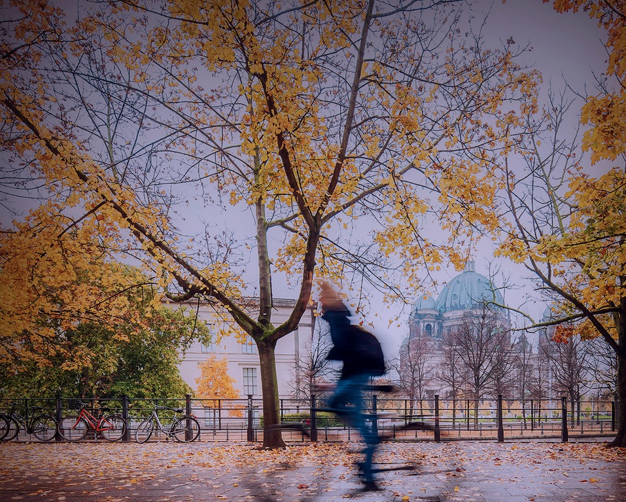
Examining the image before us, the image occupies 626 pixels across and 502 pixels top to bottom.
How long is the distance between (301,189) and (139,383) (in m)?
22.4

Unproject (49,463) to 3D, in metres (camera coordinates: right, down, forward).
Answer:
(-5.34, 4.32, 9.80)

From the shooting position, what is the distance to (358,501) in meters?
5.26

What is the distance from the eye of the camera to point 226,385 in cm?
3674

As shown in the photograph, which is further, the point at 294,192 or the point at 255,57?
the point at 294,192

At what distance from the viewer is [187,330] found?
26.7 metres

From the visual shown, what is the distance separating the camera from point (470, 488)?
231 inches

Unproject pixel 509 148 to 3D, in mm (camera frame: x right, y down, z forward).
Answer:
(3754, -1945, 8822)

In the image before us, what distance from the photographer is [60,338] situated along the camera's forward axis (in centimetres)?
2279

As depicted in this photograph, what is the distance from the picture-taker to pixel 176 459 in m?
9.64

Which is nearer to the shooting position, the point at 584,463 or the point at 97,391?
the point at 584,463

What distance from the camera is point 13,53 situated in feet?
25.6

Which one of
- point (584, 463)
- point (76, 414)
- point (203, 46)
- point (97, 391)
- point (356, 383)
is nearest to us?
point (356, 383)

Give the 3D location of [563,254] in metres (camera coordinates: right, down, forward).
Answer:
(4.80, 0.08, 8.75)

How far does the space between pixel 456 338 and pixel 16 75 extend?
33.7 meters

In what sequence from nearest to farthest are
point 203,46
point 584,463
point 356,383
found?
1. point 356,383
2. point 203,46
3. point 584,463

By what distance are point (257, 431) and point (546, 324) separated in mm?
9520

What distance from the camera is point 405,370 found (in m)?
39.2

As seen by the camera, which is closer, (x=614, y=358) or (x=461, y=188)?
(x=461, y=188)

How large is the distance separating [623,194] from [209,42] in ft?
24.9

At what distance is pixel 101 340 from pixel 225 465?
729 inches

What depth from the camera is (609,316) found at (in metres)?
13.1

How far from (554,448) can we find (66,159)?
1147 cm
